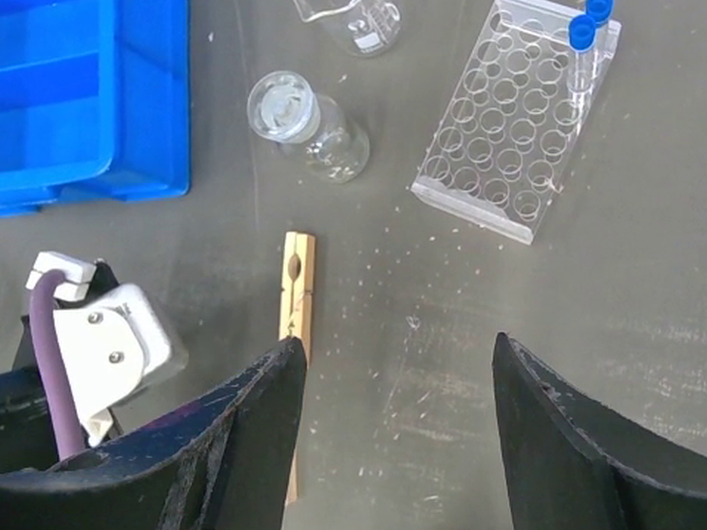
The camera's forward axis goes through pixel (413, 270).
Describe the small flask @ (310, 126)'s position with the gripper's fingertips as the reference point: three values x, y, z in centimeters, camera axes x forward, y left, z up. [16.2, 5.1, 9.8]
